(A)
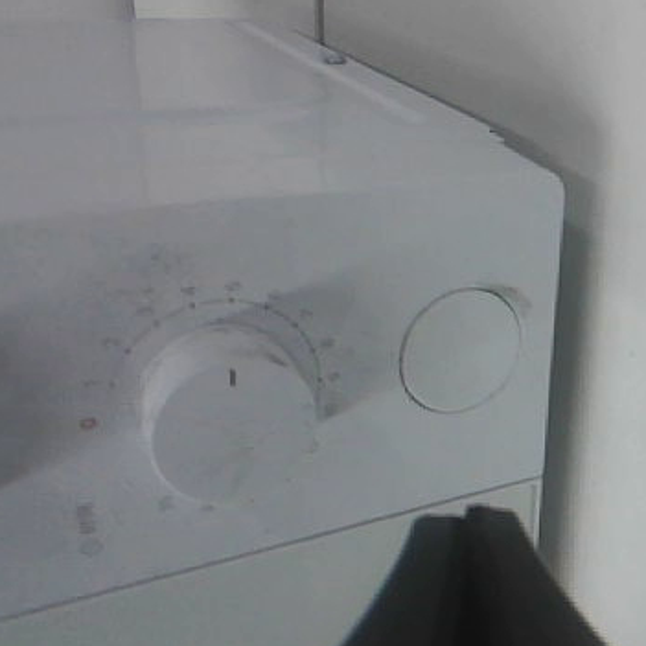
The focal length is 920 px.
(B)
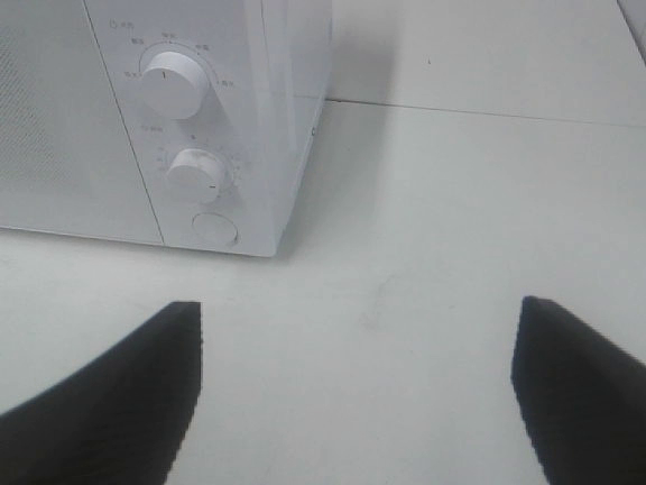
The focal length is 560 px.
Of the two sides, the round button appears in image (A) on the right.
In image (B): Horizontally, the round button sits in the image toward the left.
